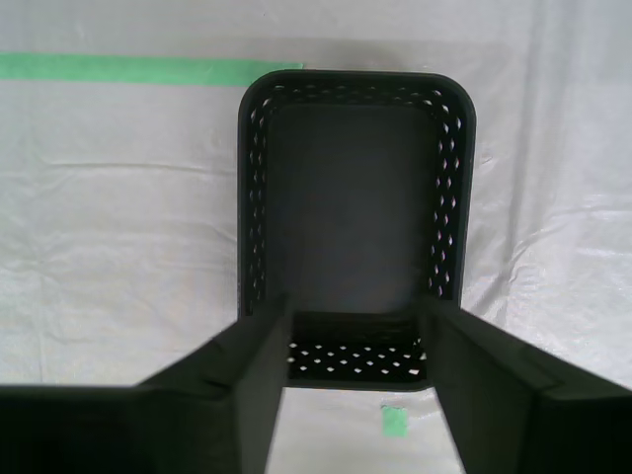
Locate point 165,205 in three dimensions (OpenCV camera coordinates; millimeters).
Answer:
(-120, -26, 292)

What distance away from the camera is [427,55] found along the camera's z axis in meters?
0.266

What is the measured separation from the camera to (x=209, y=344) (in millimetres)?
71

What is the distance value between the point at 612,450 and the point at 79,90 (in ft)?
1.132

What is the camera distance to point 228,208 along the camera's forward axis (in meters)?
0.290

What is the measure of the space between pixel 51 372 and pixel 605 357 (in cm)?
45.3

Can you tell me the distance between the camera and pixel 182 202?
0.955 ft

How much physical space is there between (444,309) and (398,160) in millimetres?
201

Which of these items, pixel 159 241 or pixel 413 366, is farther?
pixel 159 241

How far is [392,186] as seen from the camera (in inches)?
11.01

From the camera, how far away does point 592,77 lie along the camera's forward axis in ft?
0.861

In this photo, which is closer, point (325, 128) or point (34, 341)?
point (325, 128)

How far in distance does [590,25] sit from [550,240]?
0.489ft

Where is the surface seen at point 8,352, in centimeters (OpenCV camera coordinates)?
(-26.2, 9.4, 31.6)

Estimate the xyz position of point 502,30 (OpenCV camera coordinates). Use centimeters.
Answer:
(12.4, -14.4, 26.0)

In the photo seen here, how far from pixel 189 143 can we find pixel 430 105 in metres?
0.174

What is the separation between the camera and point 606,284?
0.288 meters

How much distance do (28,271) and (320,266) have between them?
236mm

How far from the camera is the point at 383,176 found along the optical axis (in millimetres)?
279

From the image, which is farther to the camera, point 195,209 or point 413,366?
point 195,209

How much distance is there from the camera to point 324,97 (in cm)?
25.6
